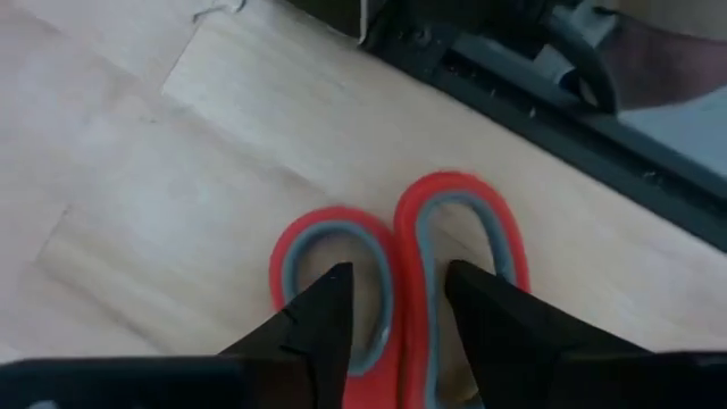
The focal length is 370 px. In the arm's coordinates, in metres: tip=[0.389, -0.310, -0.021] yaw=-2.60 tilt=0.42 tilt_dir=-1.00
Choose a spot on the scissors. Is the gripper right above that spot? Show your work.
Scissors: pixel (391, 267)
Going straight down, the gripper lands at: (400, 272)
Offset right in the image ≈ -0.003 m
Offset up in the image ≈ 0.004 m
Image right, in the arm's axes = (cos(yaw), sin(yaw)) = (cos(-2.60), sin(-2.60)) = (-0.857, -0.516)
Image up, in the arm's axes = (-sin(yaw), cos(yaw)) = (0.516, -0.857)
Move = offset right · image right + offset up · image up = -0.003 · (-0.857, -0.516) + 0.004 · (0.516, -0.857) = (0.005, -0.002) m
Goal = tip + move = (0.389, -0.310) + (0.005, -0.002) = (0.394, -0.312) m
Distance to move = √(0.005² + (-0.002)²) = 0.005 m
Lined up (within 0.02 m)? 0.005 < 0.02, so yes
